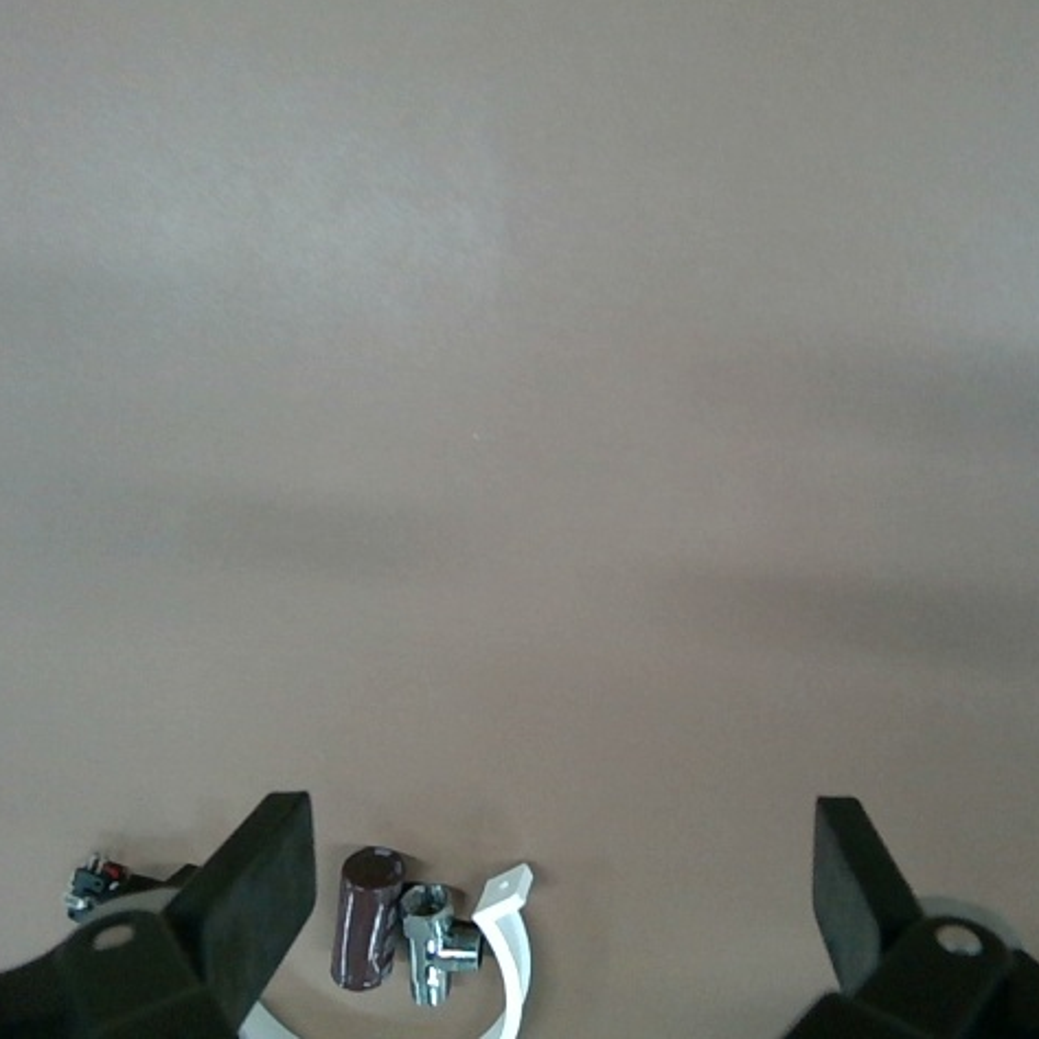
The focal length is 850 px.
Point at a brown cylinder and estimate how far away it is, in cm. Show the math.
Location: (373, 873)
Opposite edges: (360, 988), (375, 846)
Apparent size = √((375 − 360)² + (988 − 846)²) = 143 px
Actual size ≈ 6.7 cm
Depth = focal length × actual size / apparent size = 850 × 6.7 / 143 = 39.8 cm
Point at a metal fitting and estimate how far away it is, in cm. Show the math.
Location: (446, 945)
Opposite edges: (410, 947), (480, 938)
Apparent size = √((480 − 410)² + (947 − 938)²) = 71 px
Actual size ≈ 3.3 cm
Depth = focal length × actual size / apparent size = 850 × 3.3 / 71 = 39.5 cm
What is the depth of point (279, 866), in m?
0.135
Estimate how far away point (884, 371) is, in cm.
34.1
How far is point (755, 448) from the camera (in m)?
0.352
